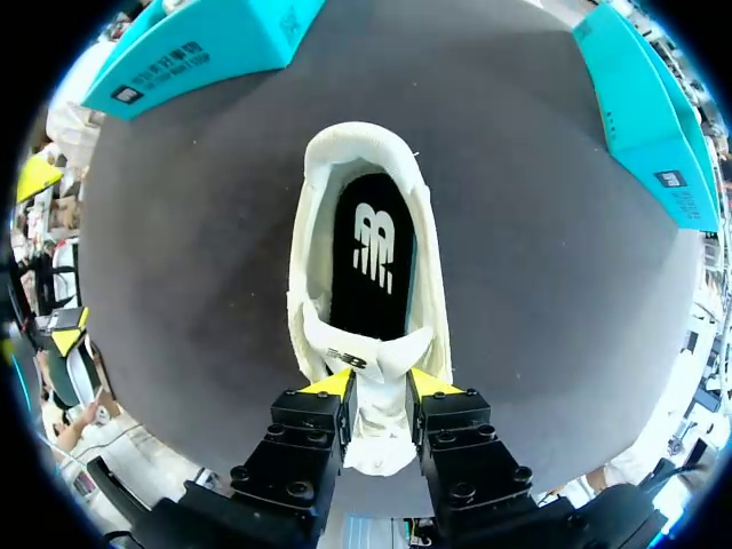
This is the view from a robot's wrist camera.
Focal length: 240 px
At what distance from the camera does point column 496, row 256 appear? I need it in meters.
It's roughly 0.20 m from the lens.
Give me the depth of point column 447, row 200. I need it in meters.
Looks like 0.20 m.
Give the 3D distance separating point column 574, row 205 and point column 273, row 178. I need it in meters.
About 0.31 m, straight-line.
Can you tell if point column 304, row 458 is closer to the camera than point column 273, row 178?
yes
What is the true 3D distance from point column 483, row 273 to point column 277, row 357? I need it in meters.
0.22 m or so.
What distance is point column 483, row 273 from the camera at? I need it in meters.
That's 0.21 m.
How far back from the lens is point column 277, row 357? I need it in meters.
Depth: 0.22 m.
